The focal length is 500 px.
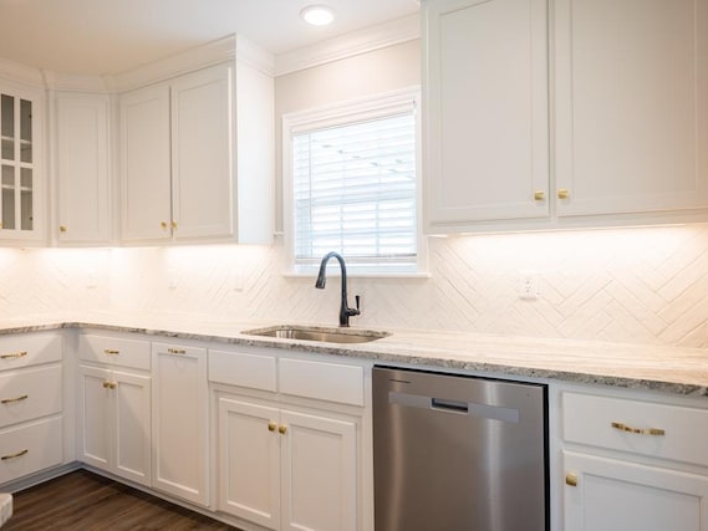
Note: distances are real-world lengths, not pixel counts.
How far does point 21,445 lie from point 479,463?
2.53m

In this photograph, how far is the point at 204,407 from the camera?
2.39 m

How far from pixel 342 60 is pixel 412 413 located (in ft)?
6.40

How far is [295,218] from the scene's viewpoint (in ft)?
9.67

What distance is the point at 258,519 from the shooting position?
7.34 ft

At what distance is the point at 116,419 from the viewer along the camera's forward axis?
9.10ft

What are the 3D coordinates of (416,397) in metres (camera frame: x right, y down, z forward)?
(0.23, 0.48, 1.81)

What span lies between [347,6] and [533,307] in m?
1.66

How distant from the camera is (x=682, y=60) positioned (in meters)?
1.69

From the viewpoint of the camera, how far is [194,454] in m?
2.44

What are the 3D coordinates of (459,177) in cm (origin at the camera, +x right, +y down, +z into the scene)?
(44, -37, 207)

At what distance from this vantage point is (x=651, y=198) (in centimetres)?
173

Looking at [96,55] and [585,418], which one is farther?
[96,55]

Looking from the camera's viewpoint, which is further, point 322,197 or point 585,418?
point 322,197

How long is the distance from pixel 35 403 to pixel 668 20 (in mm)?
3503

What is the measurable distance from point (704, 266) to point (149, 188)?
294 cm

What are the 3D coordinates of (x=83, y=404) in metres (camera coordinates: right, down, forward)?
(-1.62, 0.84, 2.95)

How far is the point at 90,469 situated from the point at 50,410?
17.9 inches

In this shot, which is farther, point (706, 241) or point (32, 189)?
point (32, 189)

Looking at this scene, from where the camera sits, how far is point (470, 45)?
2.05 meters

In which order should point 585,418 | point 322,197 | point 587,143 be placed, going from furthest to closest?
point 322,197
point 587,143
point 585,418

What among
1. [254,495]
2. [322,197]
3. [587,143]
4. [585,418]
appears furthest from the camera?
[322,197]

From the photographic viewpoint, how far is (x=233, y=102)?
275 centimetres
